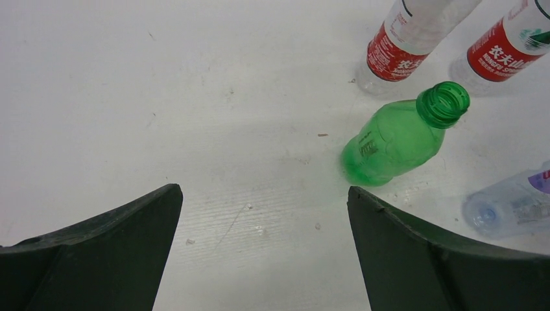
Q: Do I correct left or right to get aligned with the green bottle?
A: right
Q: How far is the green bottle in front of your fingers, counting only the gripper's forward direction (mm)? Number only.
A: 71
